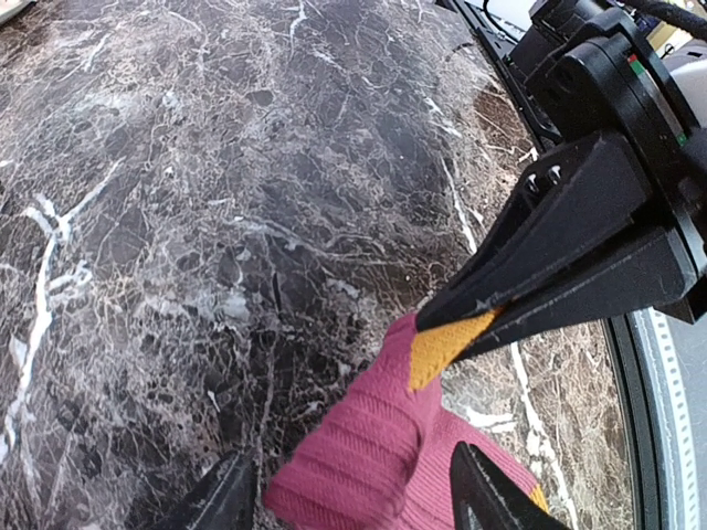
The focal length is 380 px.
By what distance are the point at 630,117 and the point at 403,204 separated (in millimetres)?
145

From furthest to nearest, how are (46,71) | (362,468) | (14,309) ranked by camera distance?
(46,71) > (14,309) > (362,468)

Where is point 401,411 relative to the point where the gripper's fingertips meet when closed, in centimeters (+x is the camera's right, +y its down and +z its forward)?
(1.3, -1.5, 0.4)

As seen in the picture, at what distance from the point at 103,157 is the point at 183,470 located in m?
0.151

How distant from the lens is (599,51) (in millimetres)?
70

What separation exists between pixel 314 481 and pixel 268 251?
0.104 m

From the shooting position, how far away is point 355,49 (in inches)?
10.89

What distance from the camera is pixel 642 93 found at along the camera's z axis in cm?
6.9

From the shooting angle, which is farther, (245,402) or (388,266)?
(388,266)

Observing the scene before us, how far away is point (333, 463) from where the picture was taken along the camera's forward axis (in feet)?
0.304

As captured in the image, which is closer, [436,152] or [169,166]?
[169,166]

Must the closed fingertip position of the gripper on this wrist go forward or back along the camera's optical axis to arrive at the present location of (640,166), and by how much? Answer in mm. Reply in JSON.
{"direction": "back", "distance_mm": 21}

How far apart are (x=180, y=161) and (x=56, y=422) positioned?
0.133 metres

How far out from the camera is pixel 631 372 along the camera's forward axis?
0.221 m

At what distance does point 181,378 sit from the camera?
0.131 meters

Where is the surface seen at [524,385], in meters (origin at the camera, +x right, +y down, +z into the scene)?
(0.097, 0.065, 0.183)

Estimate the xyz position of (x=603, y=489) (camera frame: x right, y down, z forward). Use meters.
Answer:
(0.162, 0.139, 0.169)

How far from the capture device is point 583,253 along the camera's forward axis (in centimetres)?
8.3

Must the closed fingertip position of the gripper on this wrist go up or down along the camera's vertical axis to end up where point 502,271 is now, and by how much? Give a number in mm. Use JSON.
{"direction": "up", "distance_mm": 53}

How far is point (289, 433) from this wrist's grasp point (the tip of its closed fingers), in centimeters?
5.1

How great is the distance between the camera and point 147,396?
12.3cm

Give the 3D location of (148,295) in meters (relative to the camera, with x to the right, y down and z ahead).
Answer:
(-0.080, 0.012, 0.141)

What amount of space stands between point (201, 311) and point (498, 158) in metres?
0.240

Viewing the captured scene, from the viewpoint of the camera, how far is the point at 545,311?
0.091 meters

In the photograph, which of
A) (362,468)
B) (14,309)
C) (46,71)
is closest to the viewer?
(362,468)

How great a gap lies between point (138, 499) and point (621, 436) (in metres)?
0.278
